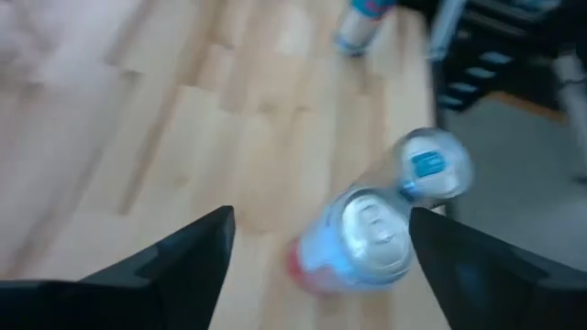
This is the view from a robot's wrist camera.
Query: After going 5.2 inches forward, am I still short of the red can at (x=353, y=240)? Answer in JSON.
Result: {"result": false}
Query: Can you confirm the red can at (x=353, y=240) lies to the right of the end effector? Answer in JSON.
Result: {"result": true}
Query: Where does the red can at (x=353, y=240) lie vertically with respect to the gripper's line of approach, according to the wrist camera, in inches? Answer in JSON. Use signs: + is down.
Result: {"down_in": 1.7}
